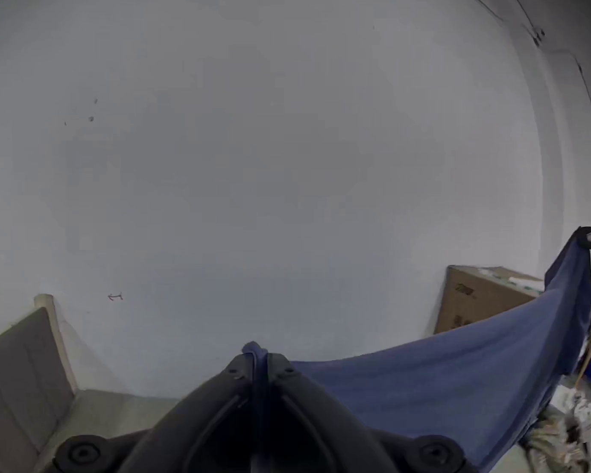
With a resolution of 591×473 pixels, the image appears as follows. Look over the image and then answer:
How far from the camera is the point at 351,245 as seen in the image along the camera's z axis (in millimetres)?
754

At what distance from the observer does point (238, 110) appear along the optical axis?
611mm

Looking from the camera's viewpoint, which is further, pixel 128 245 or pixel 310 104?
pixel 310 104

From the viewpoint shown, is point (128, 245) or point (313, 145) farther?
point (313, 145)

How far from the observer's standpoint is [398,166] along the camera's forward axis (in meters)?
0.77

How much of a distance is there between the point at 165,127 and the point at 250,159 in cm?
25.7

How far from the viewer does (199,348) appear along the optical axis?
660mm

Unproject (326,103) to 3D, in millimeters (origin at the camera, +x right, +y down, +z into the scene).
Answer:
(106, -406, 678)

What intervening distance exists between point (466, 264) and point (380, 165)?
641 millimetres

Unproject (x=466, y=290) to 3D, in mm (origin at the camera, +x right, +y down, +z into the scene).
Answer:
(709, 204, 832)

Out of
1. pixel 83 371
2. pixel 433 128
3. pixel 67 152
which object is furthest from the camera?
pixel 433 128

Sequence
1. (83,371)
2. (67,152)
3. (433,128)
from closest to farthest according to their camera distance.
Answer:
(67,152) < (83,371) < (433,128)

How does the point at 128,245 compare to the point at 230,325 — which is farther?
the point at 230,325

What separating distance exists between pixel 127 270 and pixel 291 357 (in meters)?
0.59

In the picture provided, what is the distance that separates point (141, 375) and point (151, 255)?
1.432ft

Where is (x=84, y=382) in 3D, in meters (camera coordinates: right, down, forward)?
(-0.757, 0.538, 0.541)

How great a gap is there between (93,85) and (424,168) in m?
1.14

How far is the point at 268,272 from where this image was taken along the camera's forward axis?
0.69 meters

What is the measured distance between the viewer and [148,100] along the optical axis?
53.2 cm

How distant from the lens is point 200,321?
0.65m

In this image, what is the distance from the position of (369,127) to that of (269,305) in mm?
646

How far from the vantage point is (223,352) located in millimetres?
683

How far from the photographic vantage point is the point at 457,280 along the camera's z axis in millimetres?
888
